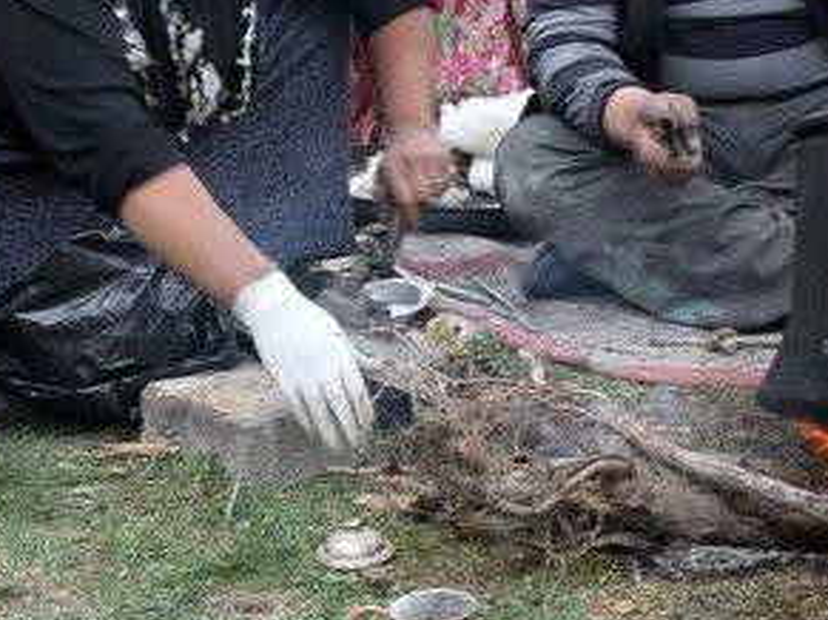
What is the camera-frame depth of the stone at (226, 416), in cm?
381.2
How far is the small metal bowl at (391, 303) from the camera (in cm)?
437.1
